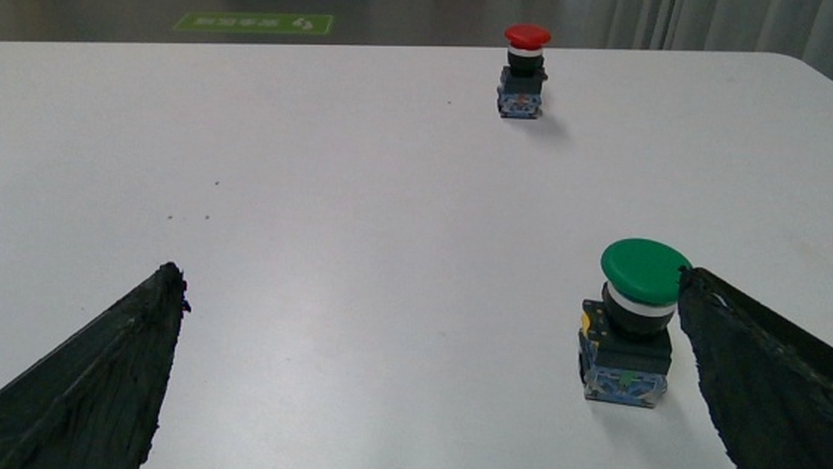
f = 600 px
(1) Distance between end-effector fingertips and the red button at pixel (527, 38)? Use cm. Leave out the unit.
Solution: 42.2
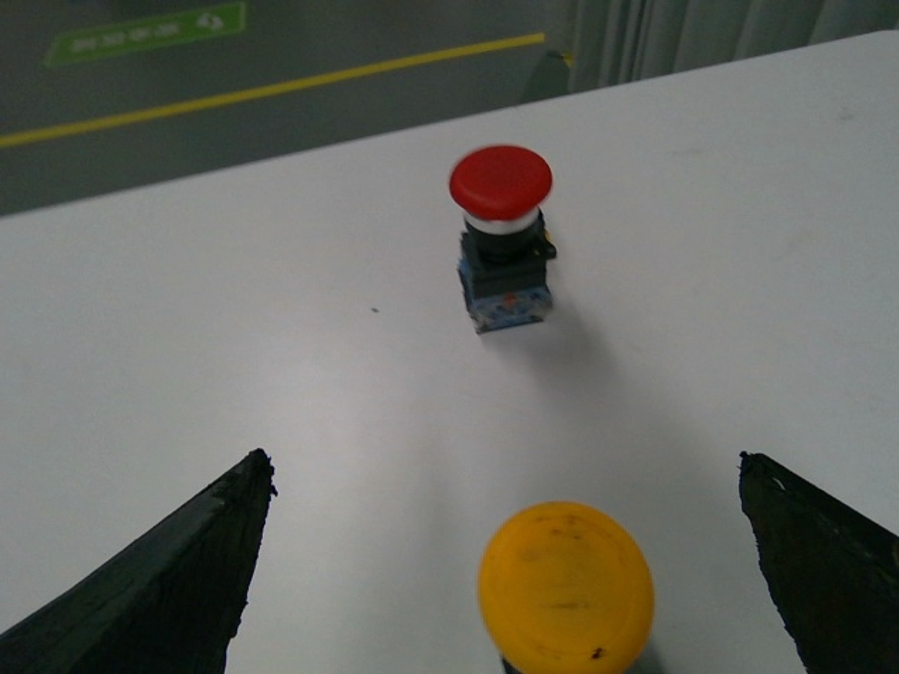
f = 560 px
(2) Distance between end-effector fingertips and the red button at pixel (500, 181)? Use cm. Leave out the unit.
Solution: 12.6
